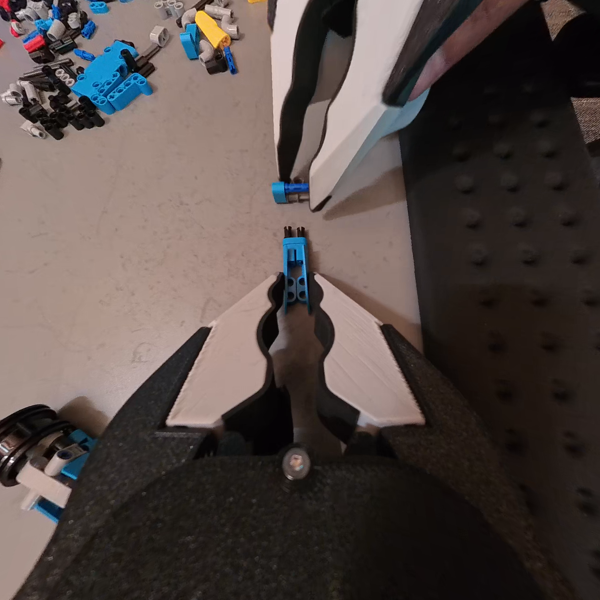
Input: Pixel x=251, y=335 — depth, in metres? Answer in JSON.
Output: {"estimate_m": 0.09}
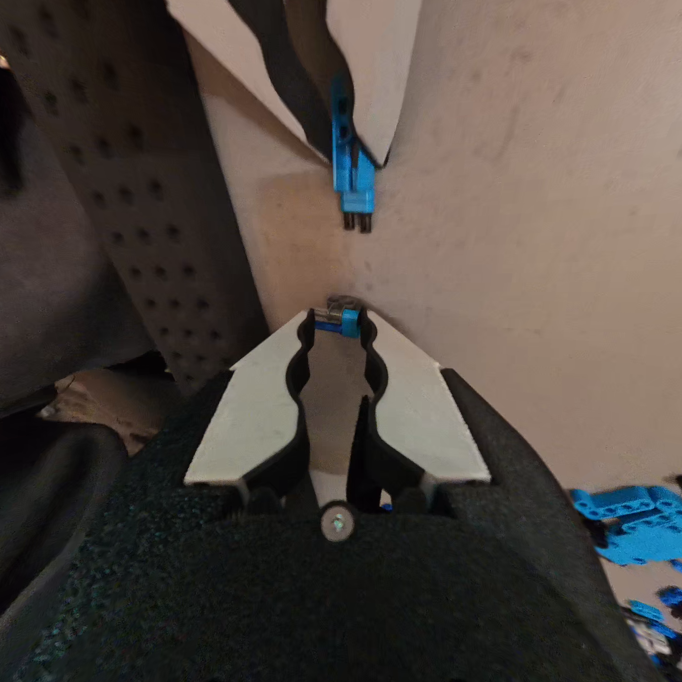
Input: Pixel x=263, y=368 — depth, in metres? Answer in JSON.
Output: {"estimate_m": 0.09}
